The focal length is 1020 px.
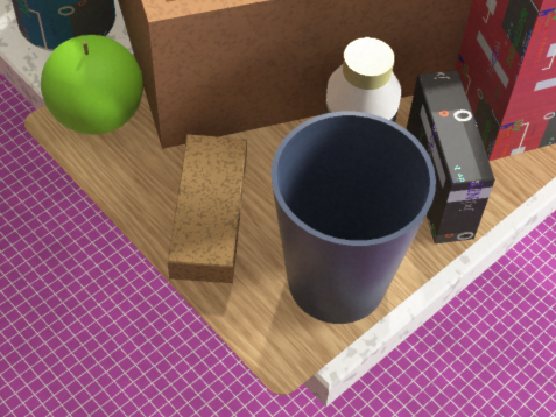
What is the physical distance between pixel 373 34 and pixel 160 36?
14.1 cm

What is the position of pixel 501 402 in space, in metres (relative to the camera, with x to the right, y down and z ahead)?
(0.275, 0.239, 1.242)

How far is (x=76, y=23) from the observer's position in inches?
27.70

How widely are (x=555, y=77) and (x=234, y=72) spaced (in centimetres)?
20.1

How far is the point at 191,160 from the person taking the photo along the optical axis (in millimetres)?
655

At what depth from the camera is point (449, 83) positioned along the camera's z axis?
63.7 cm

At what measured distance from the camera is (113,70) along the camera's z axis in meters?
0.649

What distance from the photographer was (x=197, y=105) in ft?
2.162

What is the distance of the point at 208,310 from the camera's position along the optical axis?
61.9 centimetres

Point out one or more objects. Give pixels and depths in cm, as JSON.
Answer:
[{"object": "box", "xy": [451, 155], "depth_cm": 60.5}, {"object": "cup", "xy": [352, 200], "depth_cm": 61.7}]

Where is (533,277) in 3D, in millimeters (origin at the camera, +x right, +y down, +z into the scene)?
(340, 92, 1342)

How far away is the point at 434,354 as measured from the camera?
127.6 cm

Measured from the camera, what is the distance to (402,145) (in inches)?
22.16
